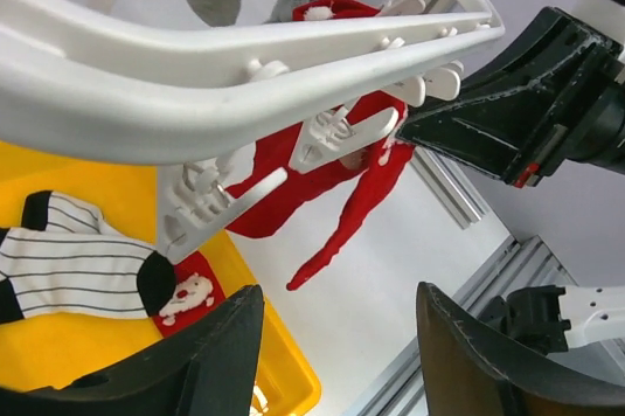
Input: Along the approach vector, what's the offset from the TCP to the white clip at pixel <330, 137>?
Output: The gripper's remaining advance to be level with the white clip at pixel <330, 137> is 150 millimetres.
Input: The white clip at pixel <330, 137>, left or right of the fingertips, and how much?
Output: Measured left/right from the fingertips, the white clip at pixel <330, 137> sits 5 millimetres left.
